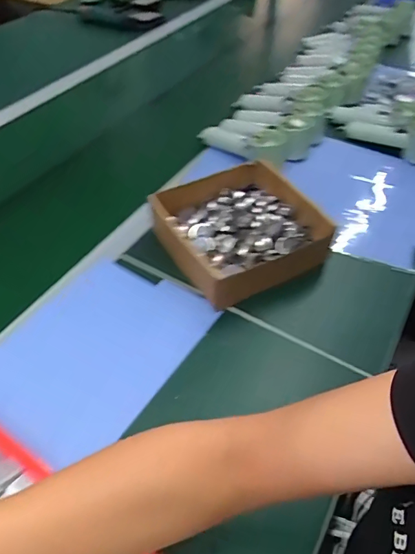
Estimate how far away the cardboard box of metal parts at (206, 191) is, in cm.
67.5
